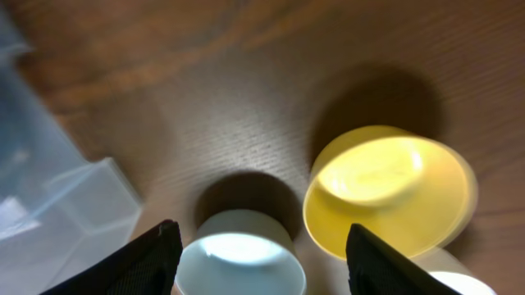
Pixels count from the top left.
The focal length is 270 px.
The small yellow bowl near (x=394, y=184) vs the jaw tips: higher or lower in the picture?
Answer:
Higher
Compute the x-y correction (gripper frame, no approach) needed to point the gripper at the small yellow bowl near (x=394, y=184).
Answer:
Right 12 centimetres; down 6 centimetres
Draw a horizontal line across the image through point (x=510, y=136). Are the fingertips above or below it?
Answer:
Below
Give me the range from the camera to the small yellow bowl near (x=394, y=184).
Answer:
23 centimetres
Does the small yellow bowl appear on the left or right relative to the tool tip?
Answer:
Right
